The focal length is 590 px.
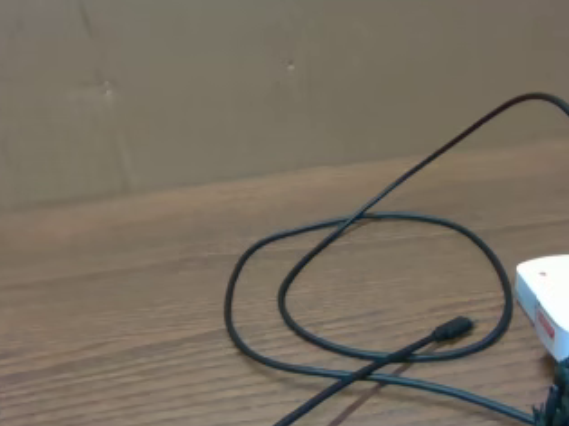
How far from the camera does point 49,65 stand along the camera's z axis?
0.58m

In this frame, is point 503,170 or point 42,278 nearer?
point 42,278

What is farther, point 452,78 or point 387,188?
point 452,78

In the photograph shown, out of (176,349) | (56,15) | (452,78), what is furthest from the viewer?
(452,78)

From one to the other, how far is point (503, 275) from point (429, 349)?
0.09 meters

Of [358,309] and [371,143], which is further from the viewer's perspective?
[371,143]

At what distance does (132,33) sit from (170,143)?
120mm

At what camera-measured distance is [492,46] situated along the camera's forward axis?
58.1 centimetres

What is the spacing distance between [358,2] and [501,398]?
0.38 meters

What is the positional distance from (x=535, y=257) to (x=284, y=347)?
0.658 feet

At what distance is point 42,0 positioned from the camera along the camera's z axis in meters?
0.55

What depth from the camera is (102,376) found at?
386 millimetres

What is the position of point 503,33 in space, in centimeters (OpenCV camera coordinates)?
(21.4, -17.7, 57.6)

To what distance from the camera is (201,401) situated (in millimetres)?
356

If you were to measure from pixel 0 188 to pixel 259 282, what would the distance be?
354 mm

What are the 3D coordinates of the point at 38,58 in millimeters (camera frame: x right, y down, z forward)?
(-248, -156, 573)

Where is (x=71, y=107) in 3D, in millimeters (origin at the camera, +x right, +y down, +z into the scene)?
(-222, -110, 597)

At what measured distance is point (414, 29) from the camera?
22.48 inches

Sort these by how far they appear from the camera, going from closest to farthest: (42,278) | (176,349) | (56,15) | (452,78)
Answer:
(176,349)
(42,278)
(56,15)
(452,78)

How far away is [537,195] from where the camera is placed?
52.0 centimetres

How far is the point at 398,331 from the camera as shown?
39.0cm

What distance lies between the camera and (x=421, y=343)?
1.201ft

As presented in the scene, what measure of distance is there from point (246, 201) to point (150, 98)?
0.15m
